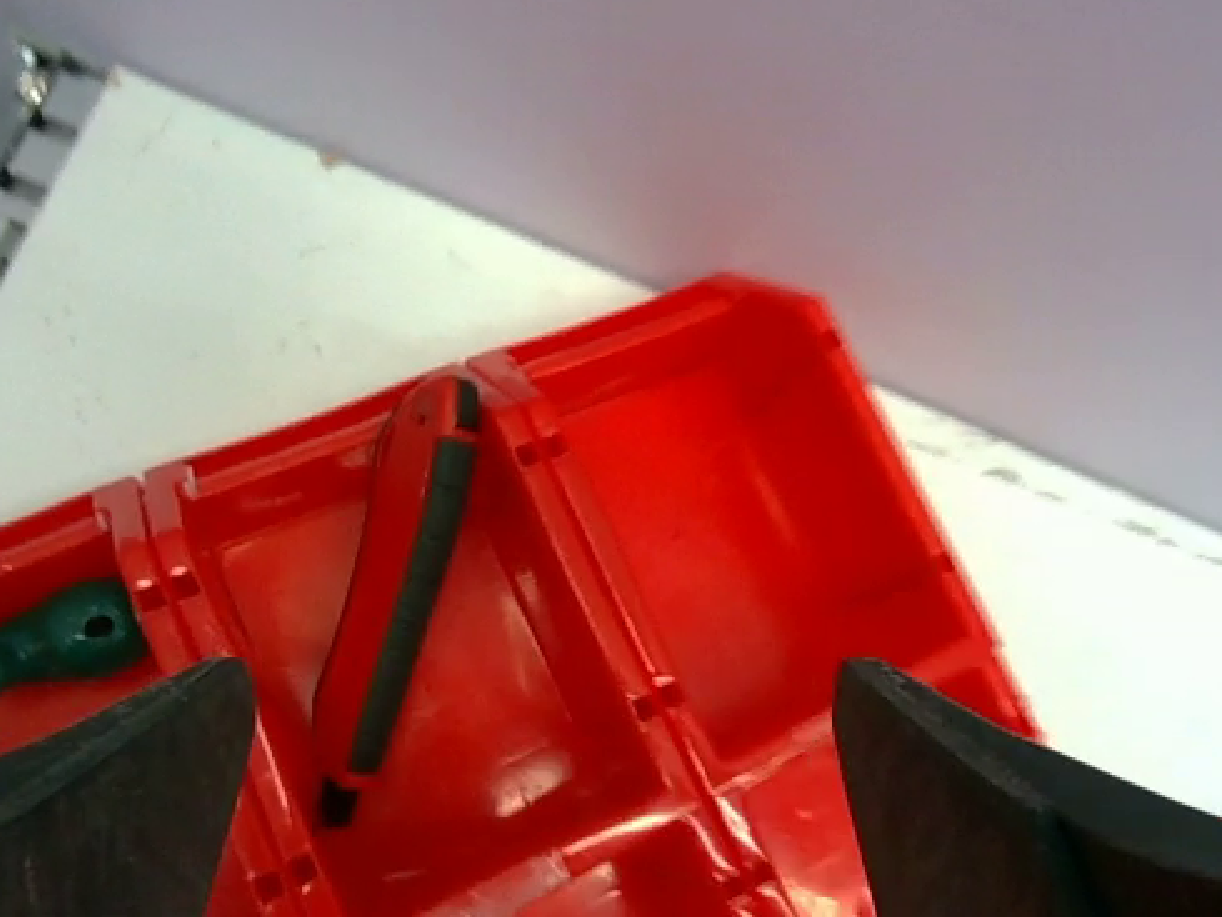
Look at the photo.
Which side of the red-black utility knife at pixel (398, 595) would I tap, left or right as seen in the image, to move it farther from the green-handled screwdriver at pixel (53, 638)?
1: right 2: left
2
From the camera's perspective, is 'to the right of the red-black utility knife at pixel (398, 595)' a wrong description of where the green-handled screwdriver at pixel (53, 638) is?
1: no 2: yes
2
